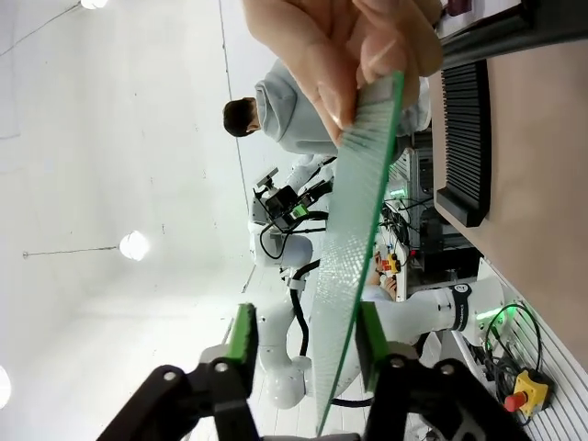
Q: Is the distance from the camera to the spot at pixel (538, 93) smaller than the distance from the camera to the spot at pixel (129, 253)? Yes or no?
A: Yes
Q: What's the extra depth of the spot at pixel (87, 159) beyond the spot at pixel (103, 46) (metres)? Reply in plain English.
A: Looks like 0.7 m.
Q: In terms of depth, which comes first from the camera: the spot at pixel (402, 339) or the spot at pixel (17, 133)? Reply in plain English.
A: It's the spot at pixel (402, 339).
